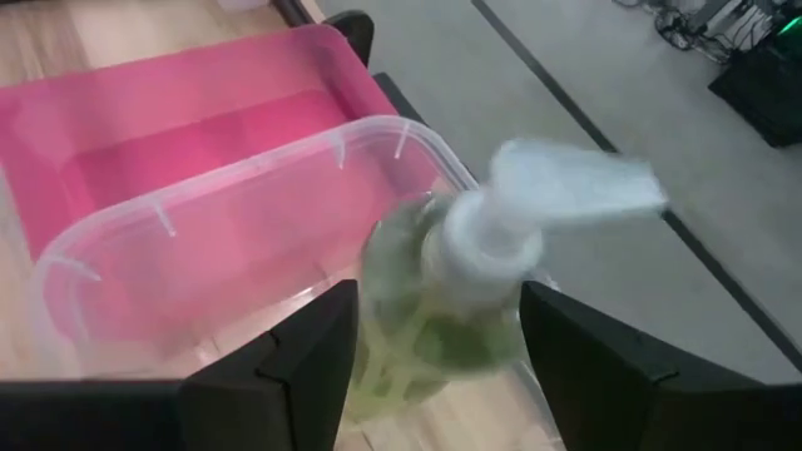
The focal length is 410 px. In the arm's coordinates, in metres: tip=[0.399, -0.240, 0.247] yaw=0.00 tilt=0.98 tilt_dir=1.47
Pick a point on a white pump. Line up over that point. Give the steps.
White pump: at (550, 188)
Spot straight below the gripper: (438, 298)
Error right in the image ≈ 0.015 m
Error up in the image ≈ 0.009 m
Image right, in the arm's axes = (cos(yaw), sin(yaw)) = (cos(0.00), sin(0.00)) = (1.000, 0.000)
Image up, in the arm's axes = (-sin(yaw), cos(yaw)) = (0.000, 1.000)
Move = error right · image right + error up · image up = 0.015 · (1.000, 0.000) + 0.009 · (0.000, 1.000) = (0.015, 0.009) m
New position = tip + move = (0.399, -0.240) + (0.015, 0.009) = (0.414, -0.231) m
Length of the move = √(0.015² + 0.009²) = 0.017 m
Lined up before the move (within 0.02 m)? 0.017 < 0.02, so yes
